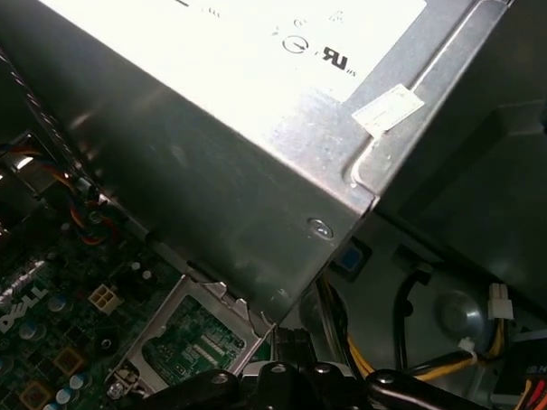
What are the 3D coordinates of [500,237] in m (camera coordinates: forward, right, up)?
(0.178, 0.114, -0.016)

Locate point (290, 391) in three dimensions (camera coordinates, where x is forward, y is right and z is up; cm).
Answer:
(9.6, 0.5, -5.1)

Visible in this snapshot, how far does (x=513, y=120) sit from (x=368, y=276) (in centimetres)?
11.5

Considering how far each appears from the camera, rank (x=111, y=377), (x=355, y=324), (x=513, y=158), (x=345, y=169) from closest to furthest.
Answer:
(x=345, y=169)
(x=513, y=158)
(x=111, y=377)
(x=355, y=324)

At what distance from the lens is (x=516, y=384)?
172 mm

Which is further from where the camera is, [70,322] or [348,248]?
[348,248]

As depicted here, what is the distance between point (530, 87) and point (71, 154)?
0.666 ft

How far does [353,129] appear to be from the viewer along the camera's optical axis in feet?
0.225

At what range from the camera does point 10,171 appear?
17.8cm

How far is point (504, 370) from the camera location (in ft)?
0.607

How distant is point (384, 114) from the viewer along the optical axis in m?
0.071

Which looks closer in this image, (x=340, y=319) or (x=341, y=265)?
(x=340, y=319)

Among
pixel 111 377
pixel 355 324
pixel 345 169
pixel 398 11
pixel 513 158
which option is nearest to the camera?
pixel 345 169

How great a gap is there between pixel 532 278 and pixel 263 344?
144 mm

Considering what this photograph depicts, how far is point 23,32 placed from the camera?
9.9 centimetres

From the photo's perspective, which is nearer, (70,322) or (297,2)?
(297,2)

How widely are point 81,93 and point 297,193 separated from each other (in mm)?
80

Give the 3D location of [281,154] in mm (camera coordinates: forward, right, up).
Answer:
(65, 1, 9)

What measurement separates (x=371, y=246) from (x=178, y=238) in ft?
0.382

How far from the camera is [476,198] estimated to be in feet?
0.557

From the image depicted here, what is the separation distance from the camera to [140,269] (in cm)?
19.1

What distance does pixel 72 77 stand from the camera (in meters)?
0.101
